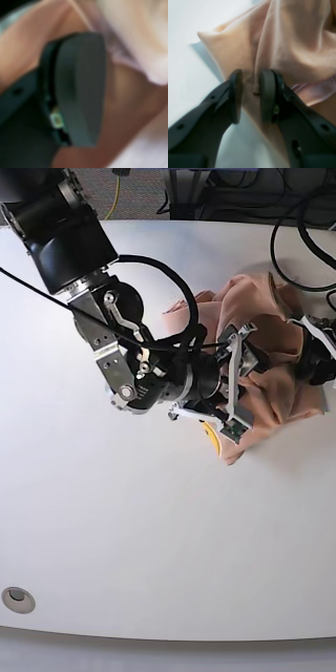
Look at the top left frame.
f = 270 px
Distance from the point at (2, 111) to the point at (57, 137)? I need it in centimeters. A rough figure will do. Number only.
2
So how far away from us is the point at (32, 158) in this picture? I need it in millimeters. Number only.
85
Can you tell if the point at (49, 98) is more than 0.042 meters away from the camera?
yes
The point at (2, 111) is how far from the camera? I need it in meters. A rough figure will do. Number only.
0.08
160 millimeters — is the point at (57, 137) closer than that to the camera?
yes
